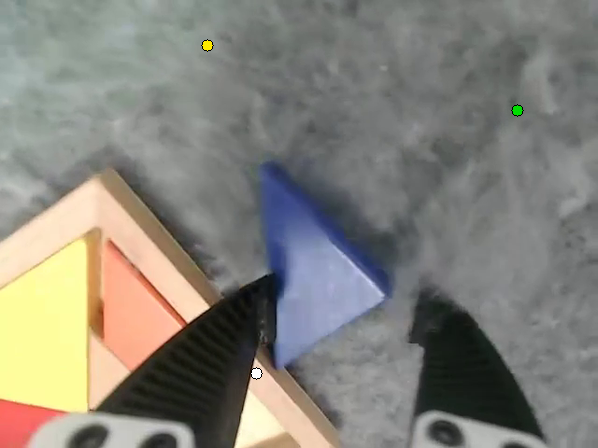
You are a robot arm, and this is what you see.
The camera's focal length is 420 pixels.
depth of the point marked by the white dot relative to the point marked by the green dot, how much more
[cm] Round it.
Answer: About 3 cm.
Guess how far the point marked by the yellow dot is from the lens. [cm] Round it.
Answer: About 10 cm.
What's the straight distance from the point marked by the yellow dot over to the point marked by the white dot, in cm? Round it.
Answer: About 10 cm.
